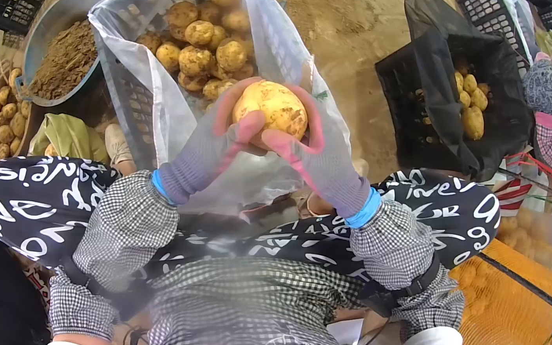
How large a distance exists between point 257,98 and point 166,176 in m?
0.13

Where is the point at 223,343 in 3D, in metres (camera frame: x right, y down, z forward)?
(-0.046, 0.171, 0.192)

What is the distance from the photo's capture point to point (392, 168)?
721 mm

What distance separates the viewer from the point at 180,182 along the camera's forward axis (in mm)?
245

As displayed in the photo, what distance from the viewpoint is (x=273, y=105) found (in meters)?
0.25

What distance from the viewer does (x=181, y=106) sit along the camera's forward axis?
469 mm

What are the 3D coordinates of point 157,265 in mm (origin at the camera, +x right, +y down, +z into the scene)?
(-183, 149, 329)

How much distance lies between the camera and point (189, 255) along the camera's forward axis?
343 mm

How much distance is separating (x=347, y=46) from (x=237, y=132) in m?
0.65

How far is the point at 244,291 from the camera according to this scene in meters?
0.31

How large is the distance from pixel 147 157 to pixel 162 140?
41 mm

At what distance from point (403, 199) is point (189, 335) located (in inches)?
14.19

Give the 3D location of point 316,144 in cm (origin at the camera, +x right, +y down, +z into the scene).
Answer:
(4.5, -3.0, 25.9)

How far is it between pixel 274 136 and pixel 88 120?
0.69 m

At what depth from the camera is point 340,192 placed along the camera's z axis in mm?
270

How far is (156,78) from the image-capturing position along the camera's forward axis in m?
0.38

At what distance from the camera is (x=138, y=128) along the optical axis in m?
0.39
